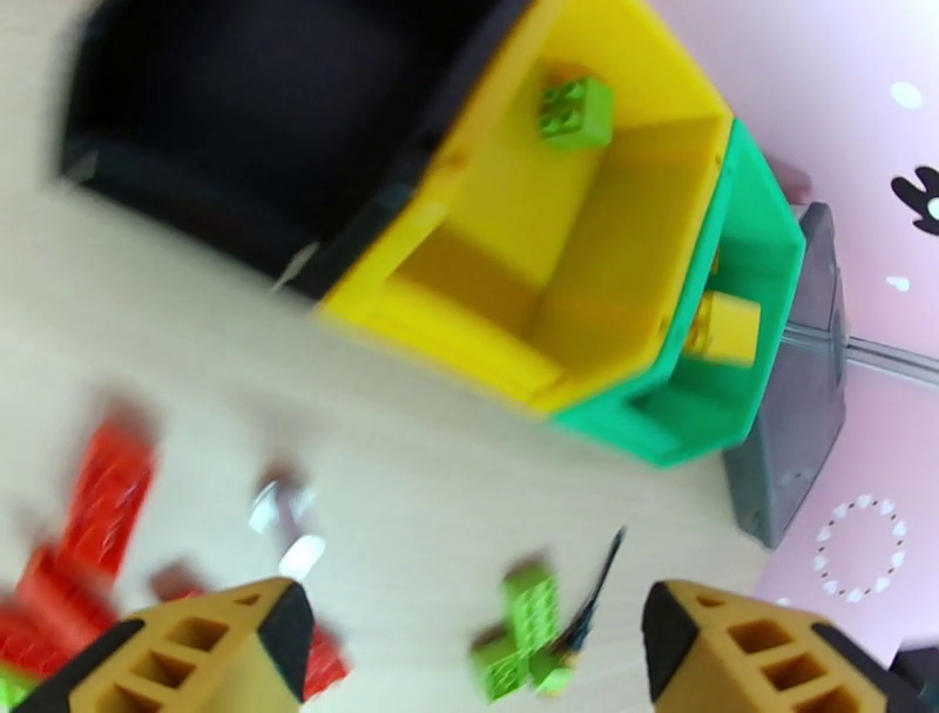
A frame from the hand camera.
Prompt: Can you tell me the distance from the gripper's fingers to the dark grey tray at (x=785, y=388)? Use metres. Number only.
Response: 0.339

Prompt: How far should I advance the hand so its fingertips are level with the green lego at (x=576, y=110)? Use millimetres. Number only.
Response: 186

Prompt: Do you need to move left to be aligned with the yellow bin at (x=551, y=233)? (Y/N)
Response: N

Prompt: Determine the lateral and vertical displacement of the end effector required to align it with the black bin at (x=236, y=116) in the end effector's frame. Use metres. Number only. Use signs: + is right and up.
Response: -0.097, 0.100

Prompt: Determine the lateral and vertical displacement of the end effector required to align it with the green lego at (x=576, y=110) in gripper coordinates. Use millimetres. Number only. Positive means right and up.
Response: 48, 97

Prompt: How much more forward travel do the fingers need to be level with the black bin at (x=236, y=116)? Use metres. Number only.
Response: 0.132

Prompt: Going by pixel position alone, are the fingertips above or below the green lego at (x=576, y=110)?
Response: below

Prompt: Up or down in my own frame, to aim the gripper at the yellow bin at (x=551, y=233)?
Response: up

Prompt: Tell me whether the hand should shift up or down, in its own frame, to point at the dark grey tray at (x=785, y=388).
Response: down

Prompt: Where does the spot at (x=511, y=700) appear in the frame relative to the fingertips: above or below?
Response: below

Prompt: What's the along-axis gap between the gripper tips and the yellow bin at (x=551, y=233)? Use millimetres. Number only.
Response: 195

